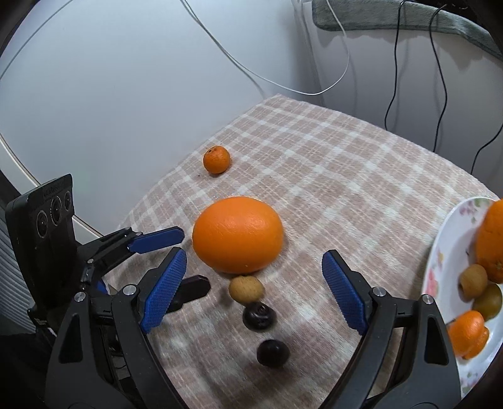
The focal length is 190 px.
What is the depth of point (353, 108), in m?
0.408
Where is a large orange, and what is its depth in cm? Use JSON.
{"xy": [237, 234], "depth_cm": 13.5}
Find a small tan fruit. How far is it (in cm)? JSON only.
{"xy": [246, 289], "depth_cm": 13.7}
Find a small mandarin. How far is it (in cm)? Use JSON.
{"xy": [216, 159], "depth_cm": 25.1}
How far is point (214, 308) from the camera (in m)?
0.155
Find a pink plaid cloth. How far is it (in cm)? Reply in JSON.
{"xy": [345, 176], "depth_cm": 19.0}
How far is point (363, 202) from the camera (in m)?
0.167
